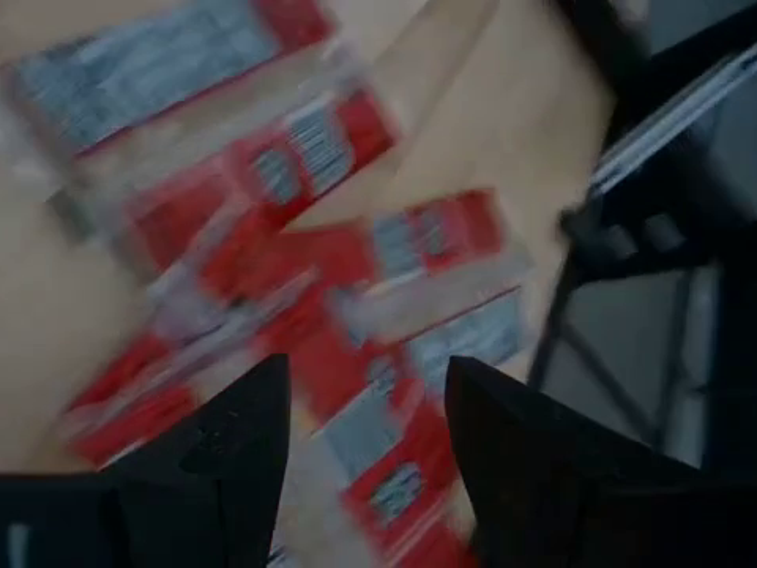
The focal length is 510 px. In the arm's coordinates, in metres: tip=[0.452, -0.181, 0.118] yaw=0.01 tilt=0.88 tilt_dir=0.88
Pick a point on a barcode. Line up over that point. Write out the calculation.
Barcode: pixel (363, 434)
Going straight down, the gripper lands at: (173, 403)
Gap right in the picture ≈ 0.067 m
Gap up in the picture ≈ -0.012 m
Picture right, in the arm's axes = (cos(yaw), sin(yaw)) = (cos(0.01), sin(0.01)) = (1.000, 0.010)
Picture up, in the arm's axes = (-sin(yaw), cos(yaw)) = (-0.010, 1.000)
Move = gap right × picture right + gap up × picture up = 0.067 × (1.000, 0.010) + (-0.012) × (-0.010, 1.000) = (0.067, -0.011) m
Target = tip + move = (0.452, -0.181) + (0.067, -0.011) = (0.519, -0.192) m
Length of the move = √(0.067² + (-0.011)²) = 0.068 m
Lined up before moving (within 0.02 m)? 0.068 ≥ 0.02, so no
